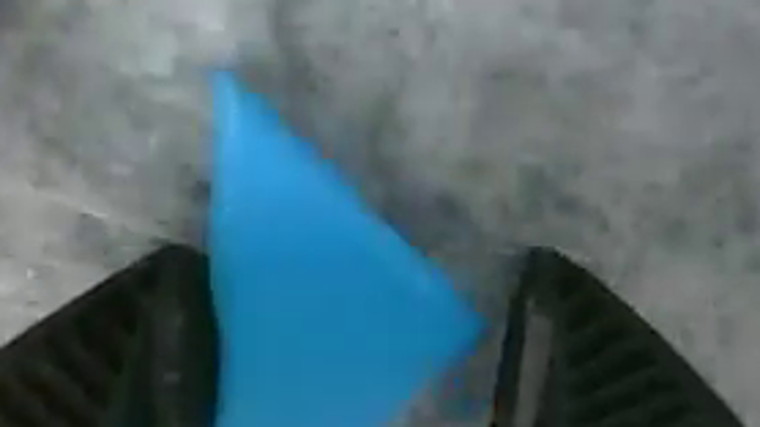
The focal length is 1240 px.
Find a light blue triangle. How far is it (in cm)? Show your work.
Location: (321, 272)
Edge pixels: (216, 316), (478, 318)
Apparent span = √((478 − 216)² + (318 − 316)²) = 262 px
Real span ≈ 2.4 cm
Distance from the camera = focal length × real span ÷ apparent span = 1240 × 2.4 ÷ 262 = 11.4 cm
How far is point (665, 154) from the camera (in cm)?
11.6
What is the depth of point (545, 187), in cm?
11.6
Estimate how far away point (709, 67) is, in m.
0.113
